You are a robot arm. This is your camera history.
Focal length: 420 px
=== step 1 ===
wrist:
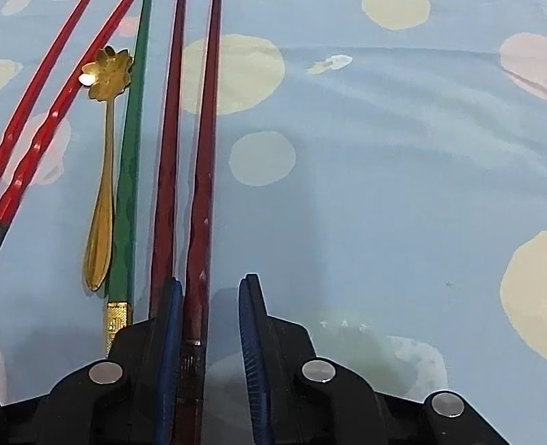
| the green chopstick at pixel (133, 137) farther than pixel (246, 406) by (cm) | 4.6 |
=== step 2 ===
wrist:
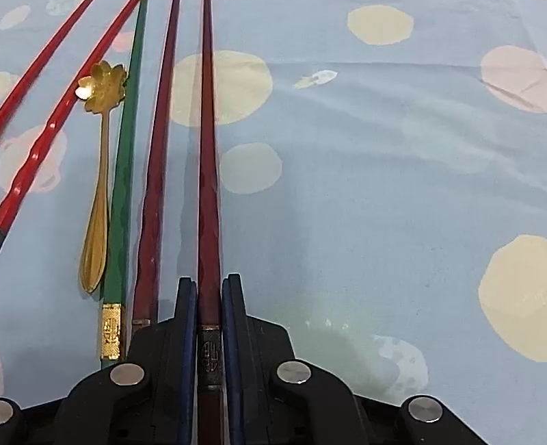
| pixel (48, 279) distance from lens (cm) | 14.8 |
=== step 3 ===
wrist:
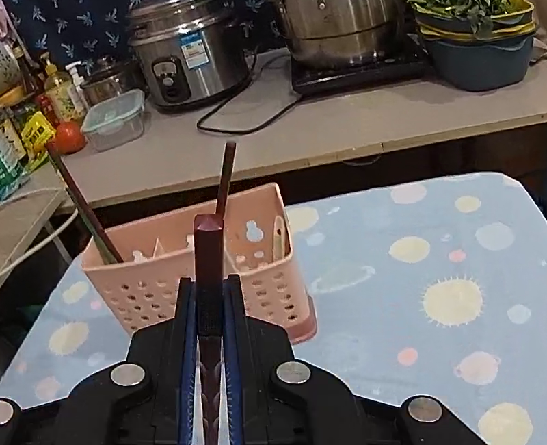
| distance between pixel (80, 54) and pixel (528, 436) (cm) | 139.4 |
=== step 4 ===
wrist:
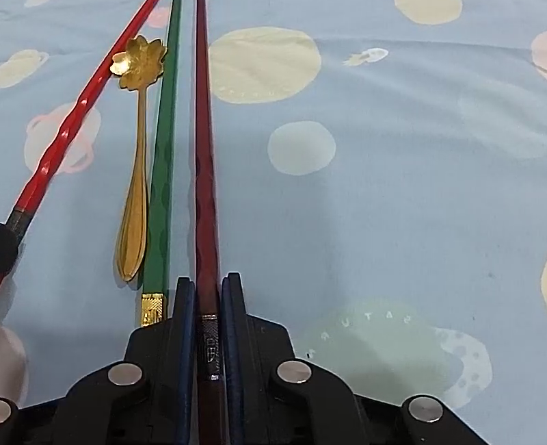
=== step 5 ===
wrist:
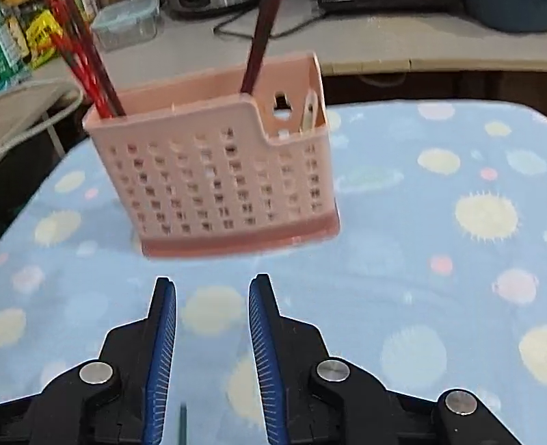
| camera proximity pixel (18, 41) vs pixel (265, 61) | pixel (265, 61) |
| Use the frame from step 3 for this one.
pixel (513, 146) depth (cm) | 73.2 |
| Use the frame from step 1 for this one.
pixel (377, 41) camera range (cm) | 17.8 |
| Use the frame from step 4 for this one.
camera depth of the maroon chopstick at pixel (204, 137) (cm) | 15.9 |
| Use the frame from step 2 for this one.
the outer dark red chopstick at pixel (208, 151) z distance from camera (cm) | 16.8 |
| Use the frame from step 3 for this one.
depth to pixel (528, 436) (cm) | 26.1 |
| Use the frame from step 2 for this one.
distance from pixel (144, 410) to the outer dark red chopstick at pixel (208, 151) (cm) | 11.5 |
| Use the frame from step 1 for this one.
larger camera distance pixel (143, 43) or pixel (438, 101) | pixel (143, 43) |
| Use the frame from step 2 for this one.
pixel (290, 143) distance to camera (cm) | 16.9 |
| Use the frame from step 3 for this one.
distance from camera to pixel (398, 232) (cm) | 49.8 |
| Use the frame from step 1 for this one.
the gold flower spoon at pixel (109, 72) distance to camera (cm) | 17.9 |
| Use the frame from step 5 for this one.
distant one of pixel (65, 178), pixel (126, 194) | pixel (65, 178) |
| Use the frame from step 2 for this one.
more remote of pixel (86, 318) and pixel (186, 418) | pixel (86, 318) |
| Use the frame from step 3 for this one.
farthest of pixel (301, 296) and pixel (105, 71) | pixel (105, 71) |
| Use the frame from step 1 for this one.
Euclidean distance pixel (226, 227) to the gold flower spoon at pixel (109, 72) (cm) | 9.9 |
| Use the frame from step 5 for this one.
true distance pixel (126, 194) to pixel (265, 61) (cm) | 16.2 |
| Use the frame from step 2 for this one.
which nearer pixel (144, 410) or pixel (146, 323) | pixel (144, 410) |
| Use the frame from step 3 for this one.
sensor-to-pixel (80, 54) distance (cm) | 115.9 |
